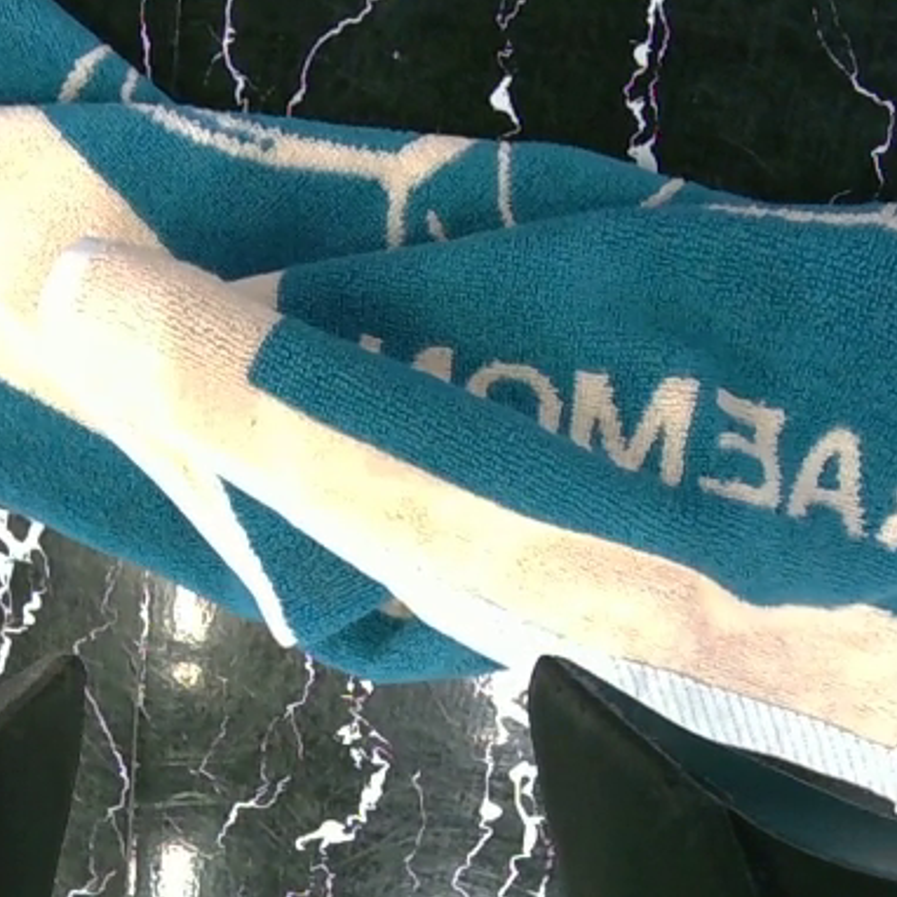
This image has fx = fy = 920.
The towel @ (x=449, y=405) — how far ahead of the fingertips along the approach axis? around 8 centimetres
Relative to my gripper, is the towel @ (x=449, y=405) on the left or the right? right
